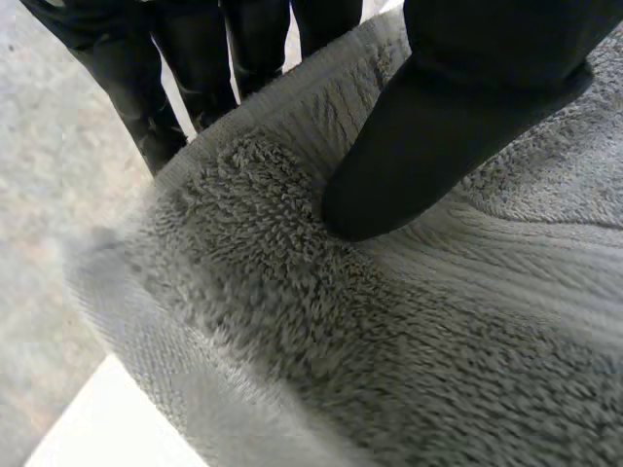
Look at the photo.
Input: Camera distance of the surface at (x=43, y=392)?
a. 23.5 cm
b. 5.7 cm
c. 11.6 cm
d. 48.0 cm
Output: d
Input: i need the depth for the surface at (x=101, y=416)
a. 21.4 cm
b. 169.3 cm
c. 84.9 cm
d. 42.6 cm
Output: d
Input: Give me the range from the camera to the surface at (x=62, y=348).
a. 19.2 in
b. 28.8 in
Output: a
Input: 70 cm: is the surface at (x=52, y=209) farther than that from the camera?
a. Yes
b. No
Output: b
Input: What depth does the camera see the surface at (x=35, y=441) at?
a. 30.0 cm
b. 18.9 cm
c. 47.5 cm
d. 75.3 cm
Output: c
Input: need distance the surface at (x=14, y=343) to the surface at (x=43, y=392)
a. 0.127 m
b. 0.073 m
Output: b
